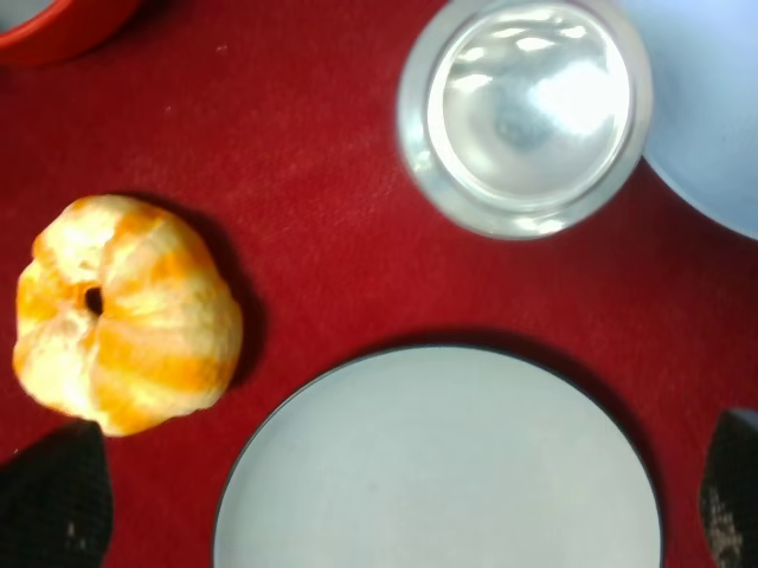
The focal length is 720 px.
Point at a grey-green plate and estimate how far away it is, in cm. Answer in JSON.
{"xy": [437, 468], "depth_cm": 37.0}
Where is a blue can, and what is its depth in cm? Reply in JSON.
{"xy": [524, 111], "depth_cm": 18.0}
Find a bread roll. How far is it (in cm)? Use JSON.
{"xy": [126, 312], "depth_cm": 31.7}
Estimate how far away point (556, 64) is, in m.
0.179
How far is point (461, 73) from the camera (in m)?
0.180
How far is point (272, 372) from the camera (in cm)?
36.7
